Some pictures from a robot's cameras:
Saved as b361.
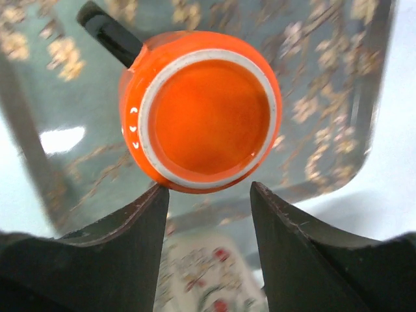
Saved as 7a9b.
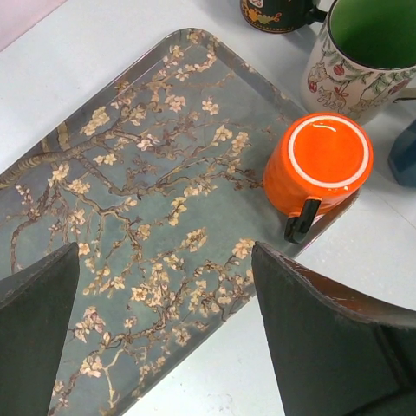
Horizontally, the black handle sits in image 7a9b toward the right.
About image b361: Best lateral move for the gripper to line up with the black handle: left.
